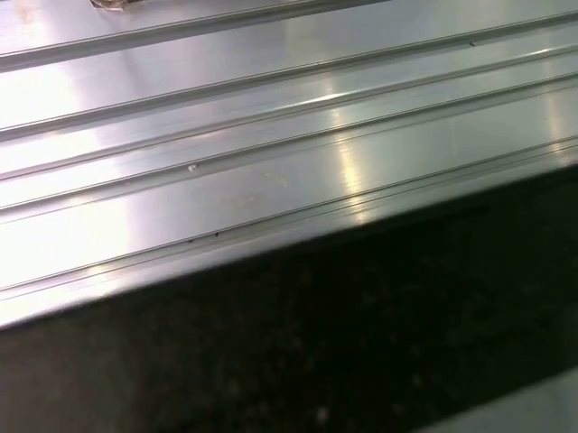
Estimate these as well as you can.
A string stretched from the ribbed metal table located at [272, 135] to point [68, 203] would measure 117 mm.
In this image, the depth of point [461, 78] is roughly 220 mm.
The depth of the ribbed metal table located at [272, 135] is 204 mm.
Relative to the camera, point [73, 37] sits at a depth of 190 mm.
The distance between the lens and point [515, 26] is 225 mm.
